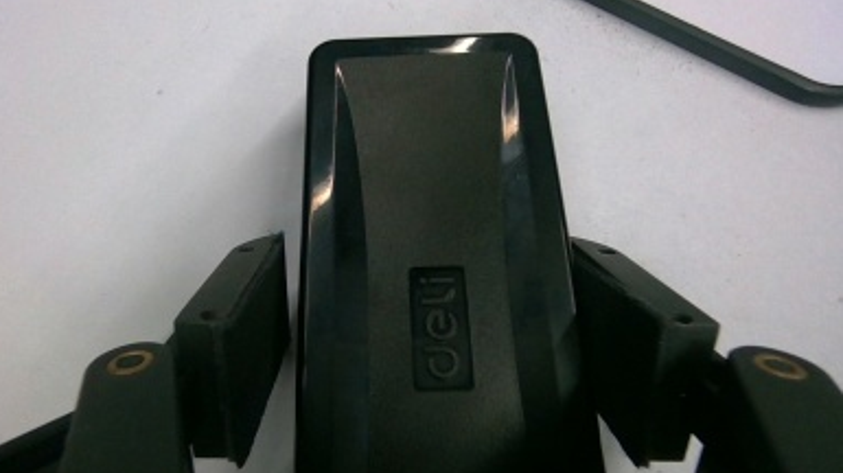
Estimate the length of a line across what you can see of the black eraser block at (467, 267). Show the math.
Actual size ≈ 4.5 cm
Edge pixels: (303, 267), (568, 267)
Size in pixels = 568 - 303 = 265 px
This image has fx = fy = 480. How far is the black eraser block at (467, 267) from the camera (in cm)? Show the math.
Depth = focal length × actual size / size in pixels = 480 × 4.5 / 265 = 8.2 cm
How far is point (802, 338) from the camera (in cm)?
10.8
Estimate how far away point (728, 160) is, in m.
0.12
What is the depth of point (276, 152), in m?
0.13
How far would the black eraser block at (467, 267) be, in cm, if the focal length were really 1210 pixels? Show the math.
Depth = focal length × actual size / size in pixels = 1210 × 4.5 / 265 = 20.5 cm
